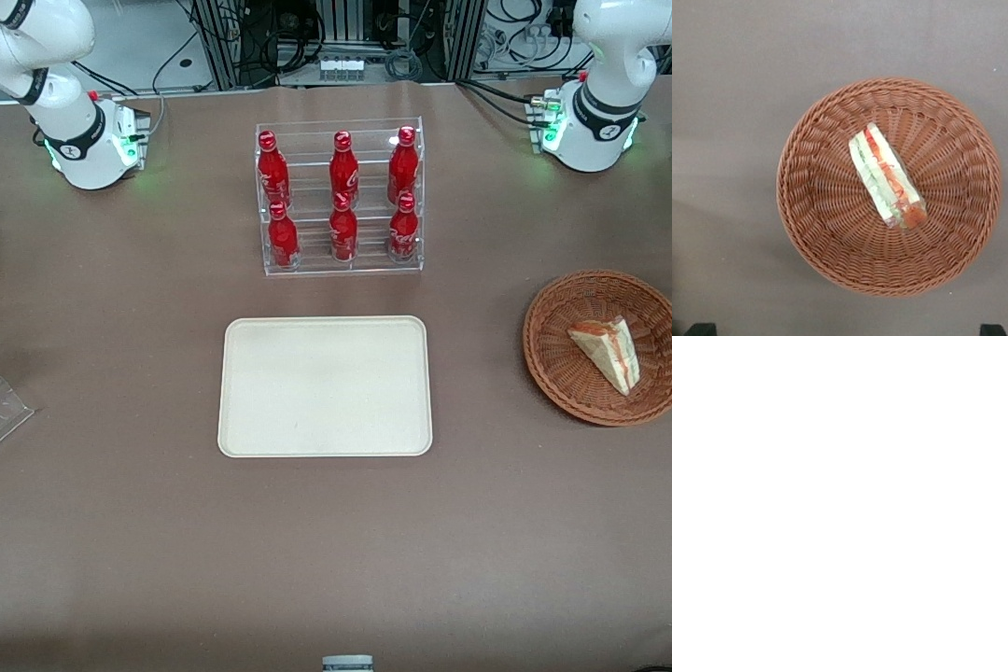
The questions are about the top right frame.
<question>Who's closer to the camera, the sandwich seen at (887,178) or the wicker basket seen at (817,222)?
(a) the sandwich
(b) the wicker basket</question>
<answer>a</answer>
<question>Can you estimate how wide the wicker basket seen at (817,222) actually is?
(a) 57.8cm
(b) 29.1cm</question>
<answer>b</answer>
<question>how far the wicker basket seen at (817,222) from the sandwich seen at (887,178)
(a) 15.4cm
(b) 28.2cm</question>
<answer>a</answer>
